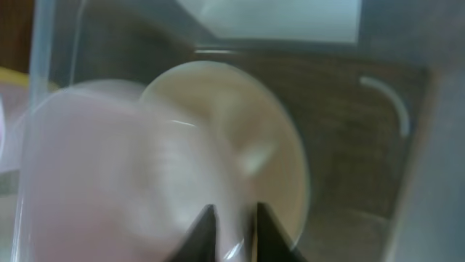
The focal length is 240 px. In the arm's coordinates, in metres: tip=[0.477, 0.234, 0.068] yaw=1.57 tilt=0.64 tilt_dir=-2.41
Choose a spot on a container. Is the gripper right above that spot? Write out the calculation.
Container: pixel (357, 60)
Going straight down, the gripper lands at: (263, 194)
Error right in the image ≈ 0.048 m
Error up in the image ≈ 0.078 m
Image right, in the arm's axes = (cos(yaw), sin(yaw)) = (cos(1.57), sin(1.57)) = (0.001, 1.000)
Image up, in the arm's axes = (-sin(yaw), cos(yaw)) = (-1.000, 0.001)
Move = error right × image right + error up × image up = 0.048 × (0.001, 1.000) + 0.078 × (-1.000, 0.001) = (-0.078, 0.048) m
Target = tip + move = (0.477, 0.234) + (-0.078, 0.048) = (0.399, 0.282) m
Distance to move = √((-0.078)² + 0.048²) = 0.092 m
Lined up (within 0.02 m)? 0.092 ≥ 0.02, so no
